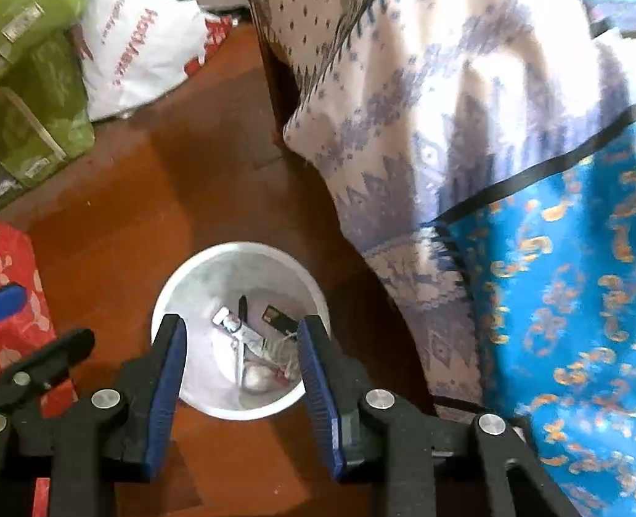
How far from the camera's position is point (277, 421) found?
20.46 inches

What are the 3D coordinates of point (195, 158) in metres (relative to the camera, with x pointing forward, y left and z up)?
(0.644, 0.218, 0.182)

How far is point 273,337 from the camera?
0.523 meters

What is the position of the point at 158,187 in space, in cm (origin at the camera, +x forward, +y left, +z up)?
(62.8, 28.2, 12.8)

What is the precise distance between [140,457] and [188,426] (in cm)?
53.2

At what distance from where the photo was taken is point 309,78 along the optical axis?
250mm

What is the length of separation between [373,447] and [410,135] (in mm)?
147

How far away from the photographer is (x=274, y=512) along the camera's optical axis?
482 millimetres

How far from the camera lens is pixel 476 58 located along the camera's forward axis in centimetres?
14.5

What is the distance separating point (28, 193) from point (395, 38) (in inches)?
31.75

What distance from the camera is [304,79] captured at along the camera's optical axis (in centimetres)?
25.7

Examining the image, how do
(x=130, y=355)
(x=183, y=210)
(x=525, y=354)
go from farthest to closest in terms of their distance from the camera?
(x=183, y=210) → (x=130, y=355) → (x=525, y=354)

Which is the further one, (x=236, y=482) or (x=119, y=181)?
(x=119, y=181)

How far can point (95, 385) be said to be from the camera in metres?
0.530

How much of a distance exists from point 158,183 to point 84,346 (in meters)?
0.545

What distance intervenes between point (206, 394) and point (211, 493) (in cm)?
22.9

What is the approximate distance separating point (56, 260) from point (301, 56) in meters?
0.603

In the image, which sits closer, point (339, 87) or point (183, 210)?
point (339, 87)

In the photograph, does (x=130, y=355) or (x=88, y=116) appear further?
(x=88, y=116)

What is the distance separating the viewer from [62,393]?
0.482 meters

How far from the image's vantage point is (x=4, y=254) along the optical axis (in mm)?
479

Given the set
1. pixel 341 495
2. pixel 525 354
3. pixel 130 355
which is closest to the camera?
pixel 525 354

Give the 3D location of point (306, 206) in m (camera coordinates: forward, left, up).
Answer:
(0.617, 0.018, 0.085)
